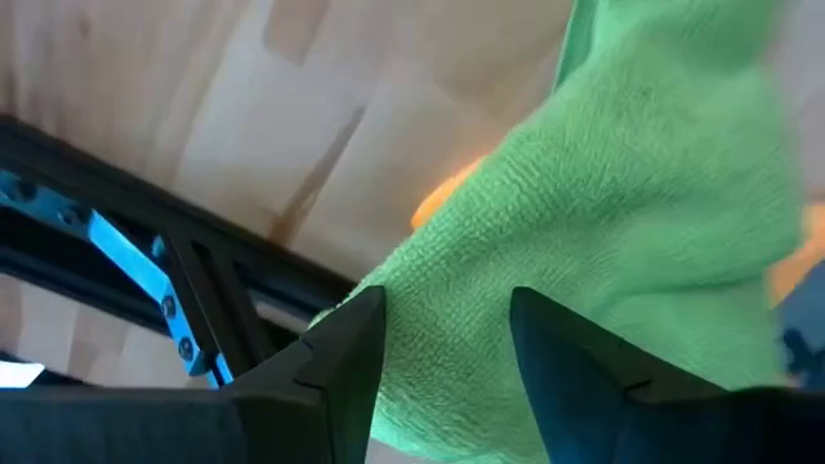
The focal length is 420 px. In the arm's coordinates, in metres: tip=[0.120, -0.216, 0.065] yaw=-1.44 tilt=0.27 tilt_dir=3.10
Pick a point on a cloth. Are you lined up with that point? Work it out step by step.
Cloth: at (450, 361)
Spot straight below the gripper: (454, 308)
Gap right in the picture ≈ 0.000 m
Gap up in the picture ≈ -0.011 m
Picture right, in the arm's axes = (cos(yaw), sin(yaw)) = (cos(-1.44), sin(-1.44)) = (0.130, -0.991)
Picture up, in the arm's axes = (-sin(yaw), cos(yaw)) = (0.991, 0.130)
Move = gap right × picture right + gap up × picture up = 0.000 × (0.130, -0.991) + (-0.011) × (0.991, 0.130) = (-0.011, -0.001) m
New position = tip + move = (0.120, -0.216) + (-0.011, -0.001) = (0.109, -0.217) m
Length of the move = √((-0.011)² + (-0.001)²) = 0.011 m
Lined up (within 0.02 m)? 0.011 < 0.02, so yes
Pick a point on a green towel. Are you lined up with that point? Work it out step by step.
Green towel: at (646, 193)
Spot straight below the gripper: (454, 308)
Gap right in the picture ≈ 0.055 m
Gap up in the picture ≈ 0.019 m
Picture right, in the arm's axes = (cos(yaw), sin(yaw)) = (cos(-1.44), sin(-1.44)) = (0.130, -0.991)
Picture up, in the arm's axes = (-sin(yaw), cos(yaw)) = (0.991, 0.130)
Move = gap right × picture right + gap up × picture up = 0.055 × (0.130, -0.991) + 0.019 × (0.991, 0.130) = (0.026, -0.052) m
New position = tip + move = (0.120, -0.216) + (0.026, -0.052) = (0.146, -0.268) m
Length of the move = √(0.026² + (-0.052)²) = 0.058 m
Lined up (within 0.02 m)? 0.058 ≥ 0.02, so no
